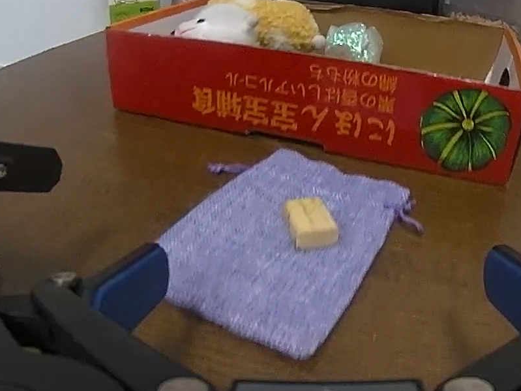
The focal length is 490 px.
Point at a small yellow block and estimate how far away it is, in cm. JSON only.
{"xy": [310, 222], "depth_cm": 24.2}
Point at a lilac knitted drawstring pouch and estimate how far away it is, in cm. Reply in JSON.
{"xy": [261, 263], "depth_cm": 22.4}
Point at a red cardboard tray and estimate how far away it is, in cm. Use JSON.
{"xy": [327, 113], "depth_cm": 32.9}
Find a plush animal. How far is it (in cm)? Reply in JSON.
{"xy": [248, 23], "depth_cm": 35.0}
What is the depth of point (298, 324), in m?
0.189
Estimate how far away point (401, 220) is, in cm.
27.1
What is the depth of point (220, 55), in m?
0.333
